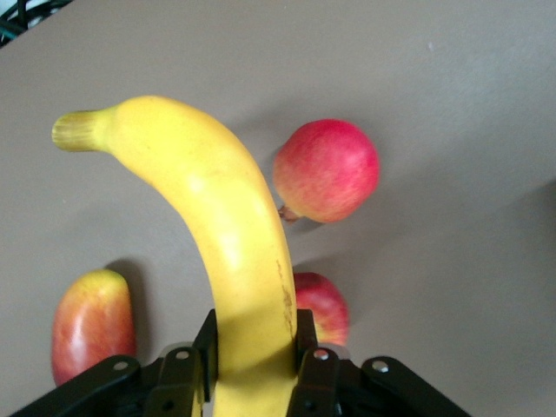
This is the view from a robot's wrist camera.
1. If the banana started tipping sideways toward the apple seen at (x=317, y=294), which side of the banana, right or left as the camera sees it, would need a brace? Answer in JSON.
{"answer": "right"}
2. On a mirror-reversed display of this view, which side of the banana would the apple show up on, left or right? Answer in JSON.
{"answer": "left"}
